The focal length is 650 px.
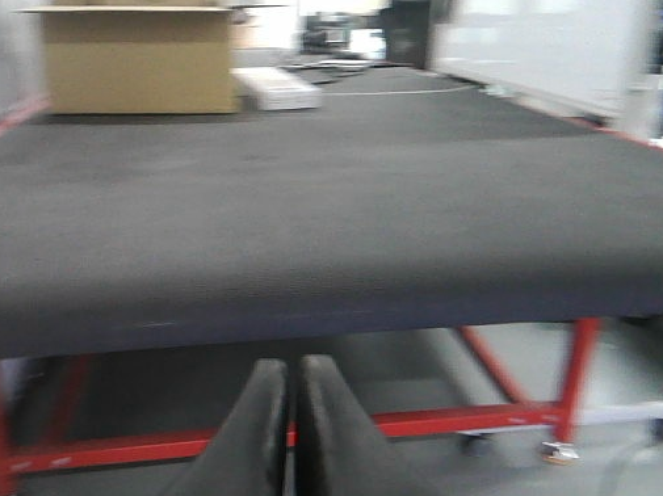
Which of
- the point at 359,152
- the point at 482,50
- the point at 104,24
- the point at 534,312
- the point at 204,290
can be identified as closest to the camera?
the point at 204,290

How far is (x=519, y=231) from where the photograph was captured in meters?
0.807

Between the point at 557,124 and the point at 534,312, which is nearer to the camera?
the point at 534,312

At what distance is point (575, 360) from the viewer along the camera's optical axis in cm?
140.4

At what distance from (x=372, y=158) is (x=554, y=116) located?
64.6 centimetres

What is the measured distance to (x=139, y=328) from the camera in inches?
25.70

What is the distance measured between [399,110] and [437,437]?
82.4 centimetres

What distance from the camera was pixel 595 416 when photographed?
5.347 ft

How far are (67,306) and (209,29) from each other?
103.3cm

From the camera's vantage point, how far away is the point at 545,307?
0.731 meters

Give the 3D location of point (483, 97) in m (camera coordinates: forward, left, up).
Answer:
(1.871, -0.432, 0.427)

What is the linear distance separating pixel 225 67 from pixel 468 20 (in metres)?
1.072

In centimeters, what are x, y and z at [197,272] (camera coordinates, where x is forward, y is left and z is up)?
(67.9, 14.0, -2.6)

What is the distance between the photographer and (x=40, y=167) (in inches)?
41.87

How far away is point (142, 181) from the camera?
98.8 cm

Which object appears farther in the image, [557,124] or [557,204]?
[557,124]

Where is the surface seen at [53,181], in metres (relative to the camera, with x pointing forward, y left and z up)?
(0.982, 0.427, 0.102)

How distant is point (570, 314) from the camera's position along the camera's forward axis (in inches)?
28.15

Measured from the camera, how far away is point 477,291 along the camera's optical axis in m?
0.711

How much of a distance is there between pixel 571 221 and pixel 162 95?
3.463 ft

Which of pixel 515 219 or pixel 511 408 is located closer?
pixel 515 219

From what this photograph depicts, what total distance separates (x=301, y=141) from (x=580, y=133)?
0.580m

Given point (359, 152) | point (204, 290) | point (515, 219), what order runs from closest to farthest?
point (204, 290)
point (515, 219)
point (359, 152)
